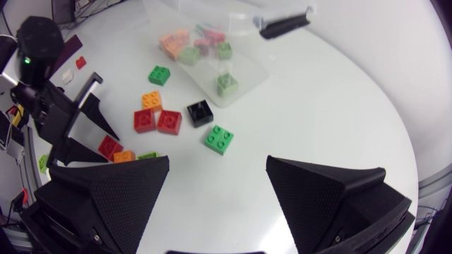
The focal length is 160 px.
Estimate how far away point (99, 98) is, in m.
0.28
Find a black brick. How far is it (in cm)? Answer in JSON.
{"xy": [200, 111], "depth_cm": 24.8}
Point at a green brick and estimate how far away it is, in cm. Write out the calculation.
Position in the image: (219, 138)
Endpoints: (207, 133), (228, 145)
Size in pixels = sqrt((228 - 207)^2 + (145 - 133)^2) = 24 px
Physical size: about 3.4 cm
Depth = focal length * physical size / size in pixels = 160 * 3.4 / 24 = 22.7 cm
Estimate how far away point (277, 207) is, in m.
0.20
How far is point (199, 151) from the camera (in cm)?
23.6
